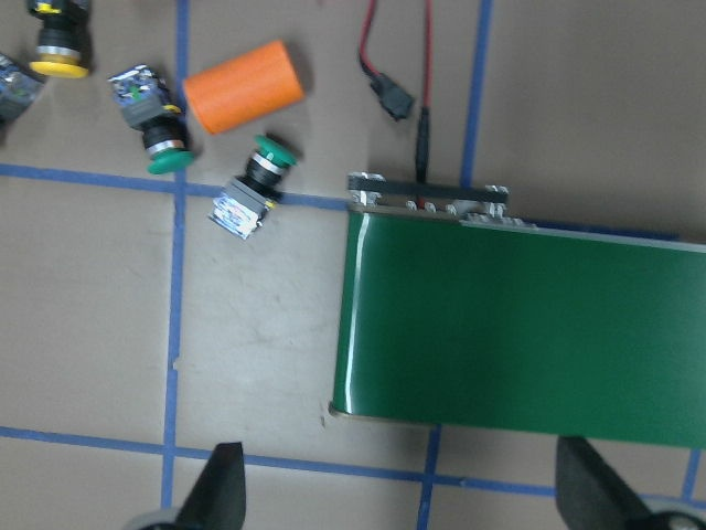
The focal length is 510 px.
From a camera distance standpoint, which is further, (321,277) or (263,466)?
(263,466)

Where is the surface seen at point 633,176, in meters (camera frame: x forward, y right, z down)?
(0.425, 0.231, -0.076)

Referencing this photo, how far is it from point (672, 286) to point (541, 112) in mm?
167

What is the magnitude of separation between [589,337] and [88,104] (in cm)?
43.7

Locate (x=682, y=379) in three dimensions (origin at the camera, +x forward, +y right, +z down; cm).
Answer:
(38.0, 24.3, 8.4)

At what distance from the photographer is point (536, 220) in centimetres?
43.1

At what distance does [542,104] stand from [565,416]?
247 millimetres

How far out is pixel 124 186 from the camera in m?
0.432

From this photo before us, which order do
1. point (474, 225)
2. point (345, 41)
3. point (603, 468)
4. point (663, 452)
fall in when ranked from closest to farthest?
point (603, 468)
point (474, 225)
point (345, 41)
point (663, 452)

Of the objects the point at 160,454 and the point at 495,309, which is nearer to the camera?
the point at 495,309

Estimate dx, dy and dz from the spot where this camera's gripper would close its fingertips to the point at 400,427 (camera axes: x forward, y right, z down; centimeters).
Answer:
(30.3, 2.8, 8.8)

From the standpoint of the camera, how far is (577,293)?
371mm

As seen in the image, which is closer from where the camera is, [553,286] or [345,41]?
[553,286]

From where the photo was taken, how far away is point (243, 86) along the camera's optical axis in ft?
1.237

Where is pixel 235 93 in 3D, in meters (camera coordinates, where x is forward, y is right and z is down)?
(0.378, -0.089, -0.128)

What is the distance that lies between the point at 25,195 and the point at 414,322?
344 millimetres

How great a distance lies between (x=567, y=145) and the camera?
0.421 m

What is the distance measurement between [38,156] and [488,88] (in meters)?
0.377

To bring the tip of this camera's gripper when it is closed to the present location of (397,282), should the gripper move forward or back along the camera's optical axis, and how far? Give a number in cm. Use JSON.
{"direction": "forward", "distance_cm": 20.9}

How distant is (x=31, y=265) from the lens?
443mm

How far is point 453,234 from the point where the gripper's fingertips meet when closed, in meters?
0.225

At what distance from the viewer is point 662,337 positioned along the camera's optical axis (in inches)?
14.81

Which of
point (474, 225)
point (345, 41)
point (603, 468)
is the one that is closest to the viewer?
point (603, 468)

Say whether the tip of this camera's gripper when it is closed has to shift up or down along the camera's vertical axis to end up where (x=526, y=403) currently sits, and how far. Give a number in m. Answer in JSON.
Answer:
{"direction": "down", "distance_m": 0.044}

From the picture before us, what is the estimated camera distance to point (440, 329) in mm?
375

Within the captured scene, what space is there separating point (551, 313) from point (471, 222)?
89 mm

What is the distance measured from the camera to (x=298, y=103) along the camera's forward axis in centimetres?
41.9
